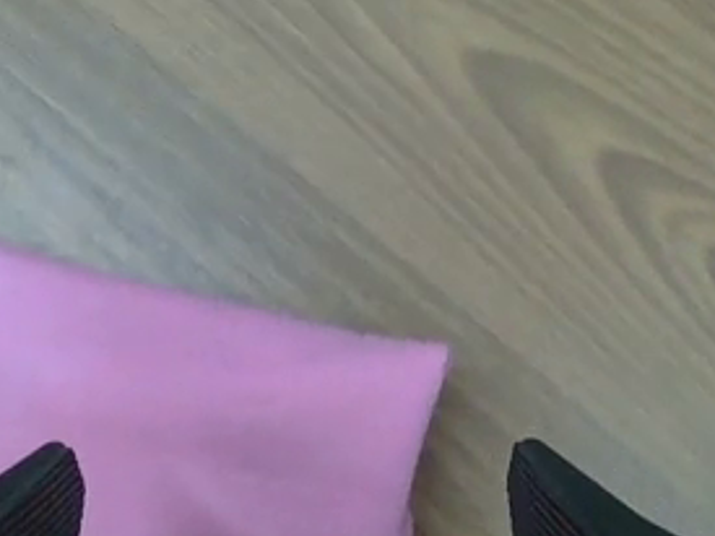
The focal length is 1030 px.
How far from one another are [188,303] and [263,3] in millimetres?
67

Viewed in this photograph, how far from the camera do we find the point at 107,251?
0.713 feet

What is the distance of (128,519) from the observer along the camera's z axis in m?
0.207

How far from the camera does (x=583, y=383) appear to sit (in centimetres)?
21.1

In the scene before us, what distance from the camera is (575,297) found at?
0.704ft

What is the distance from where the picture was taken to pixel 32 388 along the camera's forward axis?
211mm

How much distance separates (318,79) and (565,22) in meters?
0.055

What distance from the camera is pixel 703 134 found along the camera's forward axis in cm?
22.1

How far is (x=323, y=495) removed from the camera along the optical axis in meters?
0.207

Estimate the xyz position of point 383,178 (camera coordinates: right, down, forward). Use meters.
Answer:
(0.005, -0.019, 0.220)

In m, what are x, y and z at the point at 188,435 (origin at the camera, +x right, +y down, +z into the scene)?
(-0.035, 0.035, 0.210)

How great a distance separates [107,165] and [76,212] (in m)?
0.012

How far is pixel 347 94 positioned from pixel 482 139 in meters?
0.030

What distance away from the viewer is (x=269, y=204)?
21.9 cm

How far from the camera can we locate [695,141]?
22.0 centimetres

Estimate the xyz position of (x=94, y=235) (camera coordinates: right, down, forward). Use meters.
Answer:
(-0.056, -0.007, 0.218)

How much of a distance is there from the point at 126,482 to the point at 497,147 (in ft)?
0.343

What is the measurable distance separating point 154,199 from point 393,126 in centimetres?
5.3
